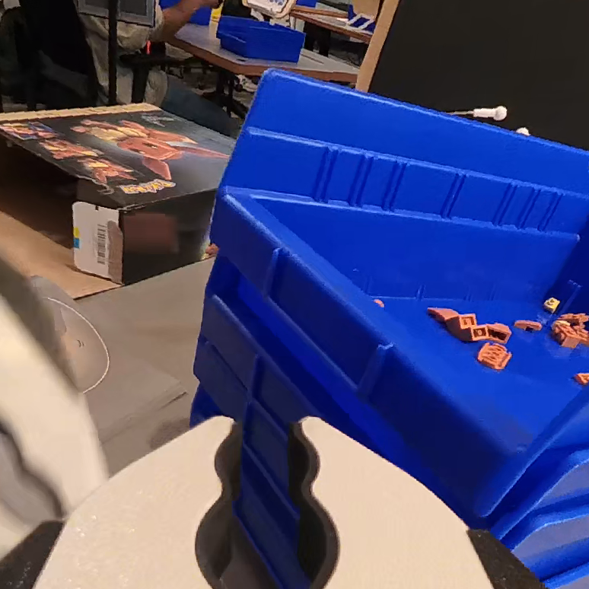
Is pixel [315, 159] less than 150 mm from the camera?
A. No B. Yes
A
How far away from the viewer does pixel [258, 120] sit?
A. 311 mm B. 149 mm C. 34 mm D. 71 mm
A
Is pixel [438, 72] less than 300 mm out from the lens?
A. No B. Yes
A
